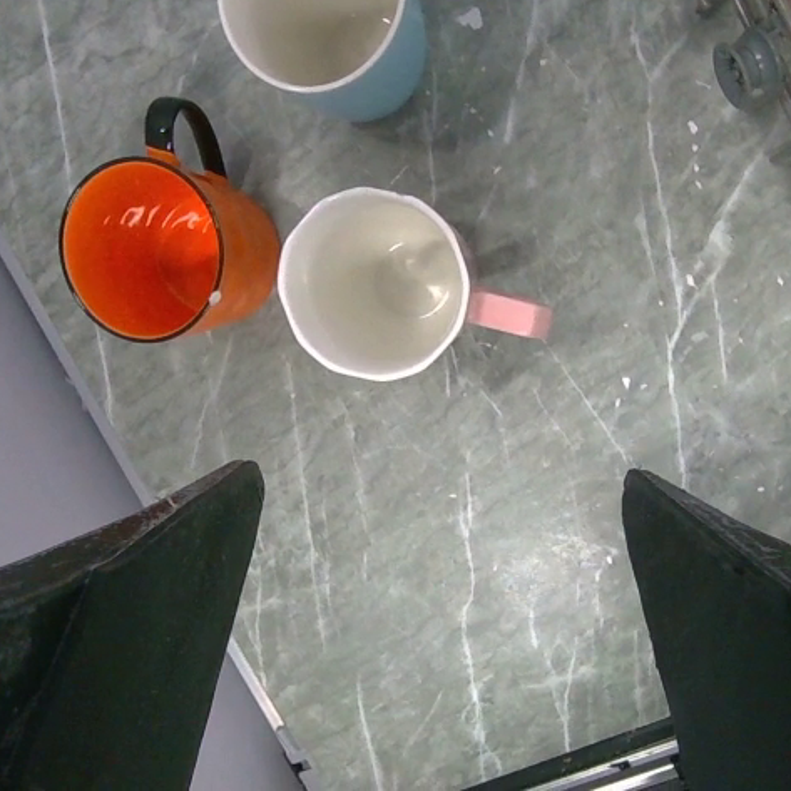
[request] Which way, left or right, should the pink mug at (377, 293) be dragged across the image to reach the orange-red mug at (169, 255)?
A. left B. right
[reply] A
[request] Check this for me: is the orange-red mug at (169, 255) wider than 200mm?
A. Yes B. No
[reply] B
